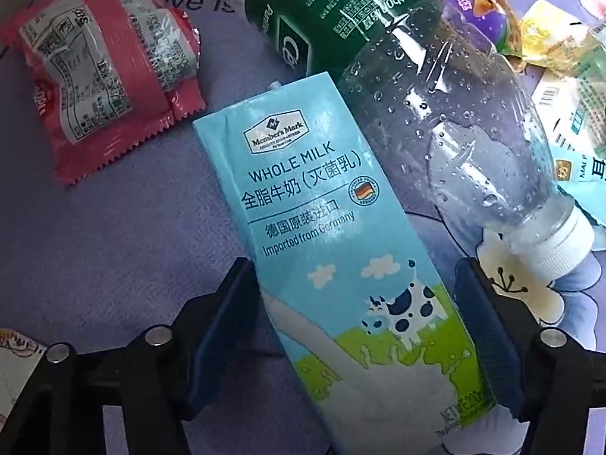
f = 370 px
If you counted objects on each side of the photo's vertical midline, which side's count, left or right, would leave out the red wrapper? right
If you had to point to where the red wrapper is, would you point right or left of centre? left
